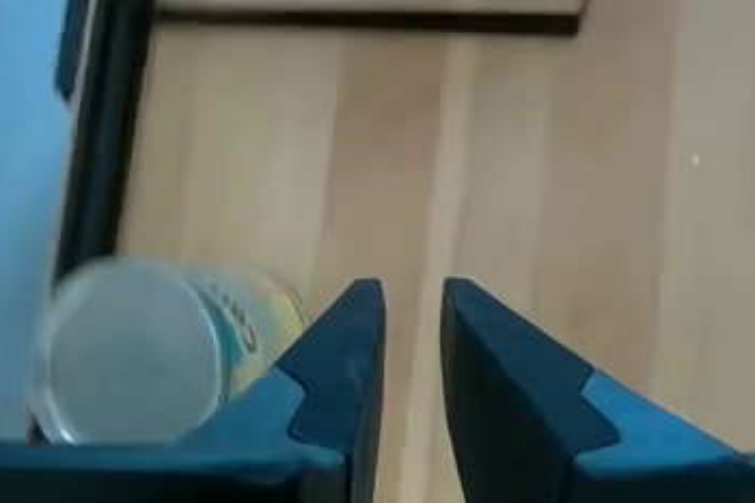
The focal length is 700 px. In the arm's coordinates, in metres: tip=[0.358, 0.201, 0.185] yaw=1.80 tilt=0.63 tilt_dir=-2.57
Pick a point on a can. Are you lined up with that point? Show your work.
Can: at (160, 331)
Spot straight below the gripper: (477, 337)
Gap right in the picture ≈ -0.094 m
Gap up in the picture ≈ 0.000 m
Picture right, in the arm's axes = (cos(yaw), sin(yaw)) = (cos(1.80), sin(1.80)) = (-0.227, 0.974)
Picture up, in the arm's axes = (-sin(yaw), cos(yaw)) = (-0.974, -0.227)
Move = gap right * picture right + gap up * picture up = -0.094 * (-0.227, 0.974) + 0.000 * (-0.974, -0.227) = (0.021, -0.092) m
New position = tip + move = (0.358, 0.201) + (0.021, -0.092) = (0.379, 0.109) m
Length of the move = sqrt(0.021^2 + (-0.092)^2) = 0.094 m
Lined up (within 0.02 m)? 0.094 >= 0.02, so no
